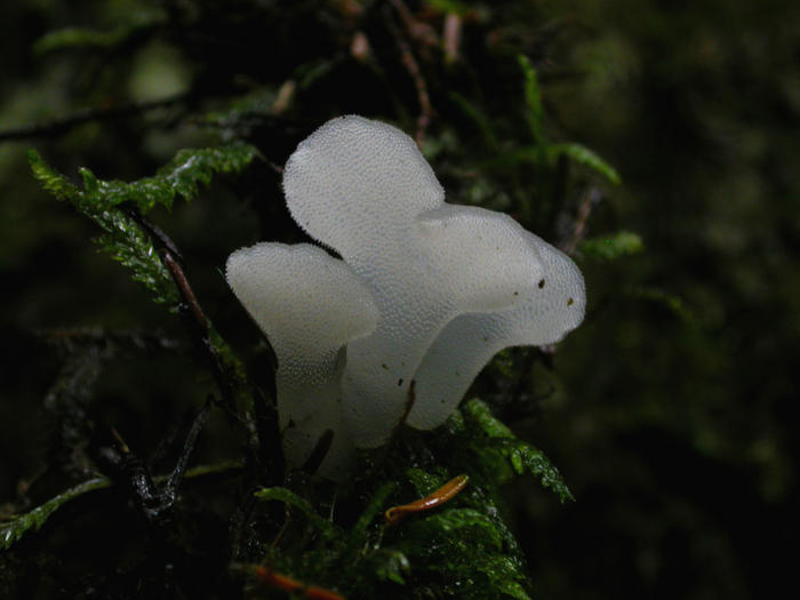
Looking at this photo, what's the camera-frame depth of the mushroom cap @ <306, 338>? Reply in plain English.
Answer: Depth: 8.8 cm.
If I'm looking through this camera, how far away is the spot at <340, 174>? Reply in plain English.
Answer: The camera is 8.7 cm from the spot at <340, 174>.
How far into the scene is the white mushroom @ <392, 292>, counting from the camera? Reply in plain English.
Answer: The white mushroom @ <392, 292> sits about 8.9 cm away.
